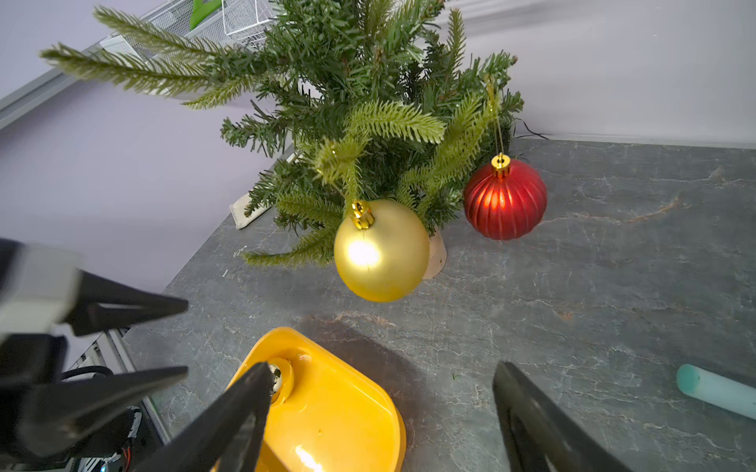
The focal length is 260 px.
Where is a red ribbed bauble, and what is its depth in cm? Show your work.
Location: (505, 190)
Edge pixels: (476, 171), (533, 227)
Size in the image = sqrt((533 - 476)**2 + (227 - 171)**2) = 80 px
Actual size ~ 5.3 cm
Depth = focal length * actual size / size in the image = 260 * 5.3 / 80 = 17.2 cm
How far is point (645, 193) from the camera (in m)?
0.370
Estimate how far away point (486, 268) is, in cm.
39.2
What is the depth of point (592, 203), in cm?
38.9
